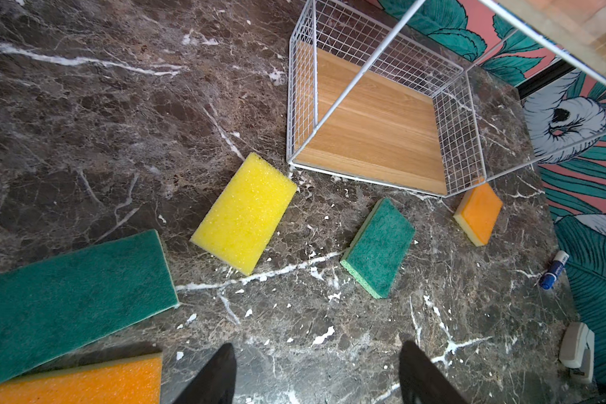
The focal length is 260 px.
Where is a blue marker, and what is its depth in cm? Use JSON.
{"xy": [553, 270], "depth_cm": 55.0}
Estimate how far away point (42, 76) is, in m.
0.251
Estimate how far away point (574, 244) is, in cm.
64.9
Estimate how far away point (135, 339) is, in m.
0.232
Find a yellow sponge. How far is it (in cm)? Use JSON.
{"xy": [245, 213], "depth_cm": 28.4}
